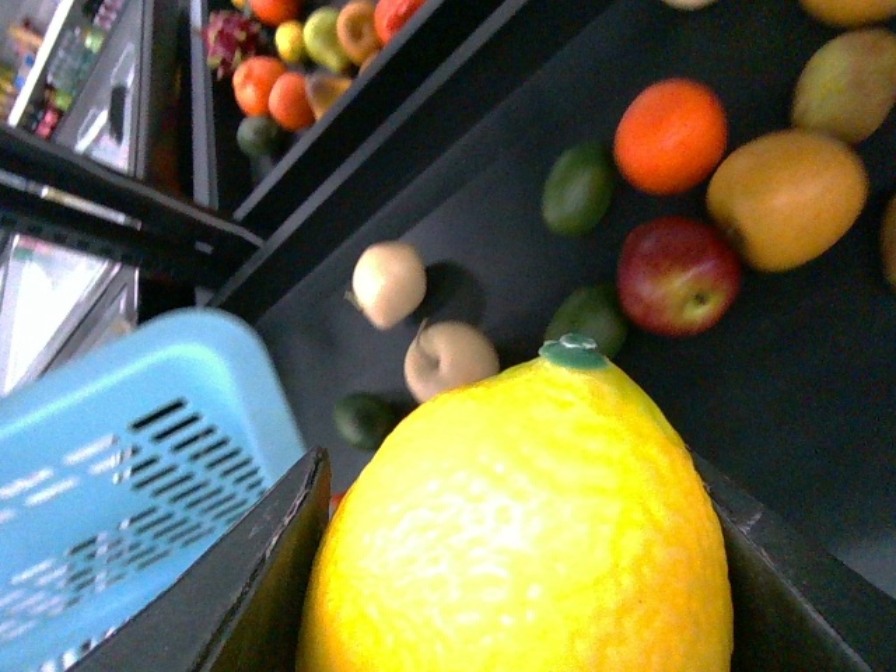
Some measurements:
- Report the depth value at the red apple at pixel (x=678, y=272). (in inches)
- 14 in.
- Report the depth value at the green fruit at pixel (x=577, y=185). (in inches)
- 18 in.
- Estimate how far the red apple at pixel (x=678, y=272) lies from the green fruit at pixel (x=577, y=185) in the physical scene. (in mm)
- 131 mm.
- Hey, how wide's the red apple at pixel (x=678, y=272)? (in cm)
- 8 cm.
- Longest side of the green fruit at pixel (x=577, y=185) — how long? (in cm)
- 8 cm.
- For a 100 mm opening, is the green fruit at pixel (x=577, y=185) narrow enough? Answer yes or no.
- Yes.
